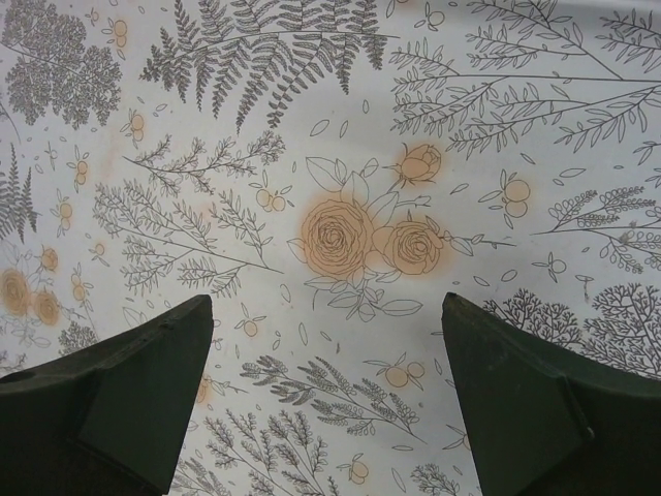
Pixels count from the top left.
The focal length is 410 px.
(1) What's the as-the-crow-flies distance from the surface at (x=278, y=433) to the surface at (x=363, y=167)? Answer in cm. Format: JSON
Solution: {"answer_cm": 16.1}
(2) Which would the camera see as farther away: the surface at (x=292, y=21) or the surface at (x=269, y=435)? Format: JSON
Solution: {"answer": "surface at (x=269, y=435)"}
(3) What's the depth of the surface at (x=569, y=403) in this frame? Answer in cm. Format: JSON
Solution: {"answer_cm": 6.9}
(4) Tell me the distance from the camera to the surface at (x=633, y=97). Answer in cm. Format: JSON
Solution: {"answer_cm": 15.6}
